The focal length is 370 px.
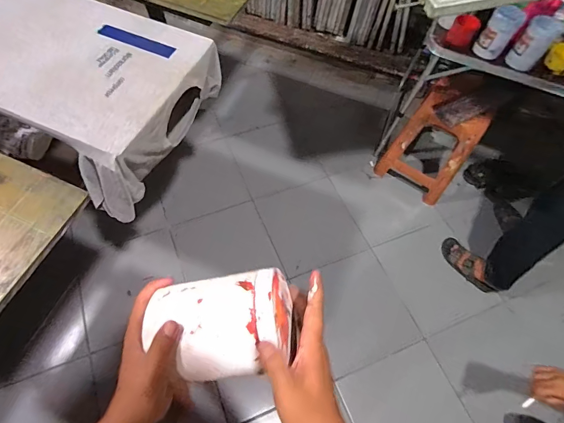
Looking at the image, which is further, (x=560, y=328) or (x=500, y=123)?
(x=500, y=123)

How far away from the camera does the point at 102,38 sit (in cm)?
82.1

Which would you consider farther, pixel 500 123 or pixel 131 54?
pixel 500 123

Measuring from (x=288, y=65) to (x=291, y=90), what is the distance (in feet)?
0.99

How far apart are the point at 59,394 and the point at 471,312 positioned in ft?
5.22

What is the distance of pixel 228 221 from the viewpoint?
1.64 metres

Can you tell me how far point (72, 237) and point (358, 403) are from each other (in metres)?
1.22

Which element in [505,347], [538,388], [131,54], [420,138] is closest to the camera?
[131,54]

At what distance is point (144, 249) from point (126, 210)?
0.74 metres

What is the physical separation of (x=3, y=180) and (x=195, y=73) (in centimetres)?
44.5

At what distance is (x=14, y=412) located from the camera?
1.25 metres

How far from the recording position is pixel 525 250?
4.517 feet

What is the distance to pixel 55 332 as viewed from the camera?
4.427ft

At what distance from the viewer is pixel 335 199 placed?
5.673 feet

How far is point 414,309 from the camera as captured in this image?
1544 mm

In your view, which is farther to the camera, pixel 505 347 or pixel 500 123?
pixel 500 123

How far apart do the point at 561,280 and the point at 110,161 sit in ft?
5.78

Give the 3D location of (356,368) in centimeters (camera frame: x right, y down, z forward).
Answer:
(25.4, 54.5, 138.5)

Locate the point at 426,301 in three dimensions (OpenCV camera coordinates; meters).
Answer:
(0.565, 0.348, 1.560)

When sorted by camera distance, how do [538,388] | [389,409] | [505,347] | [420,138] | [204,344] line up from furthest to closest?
[420,138] > [505,347] > [389,409] > [538,388] > [204,344]

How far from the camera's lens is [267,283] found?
1.207 feet

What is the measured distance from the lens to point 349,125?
1966 mm

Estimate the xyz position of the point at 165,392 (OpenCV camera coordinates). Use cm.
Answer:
(-11.7, 17.8, 37.5)
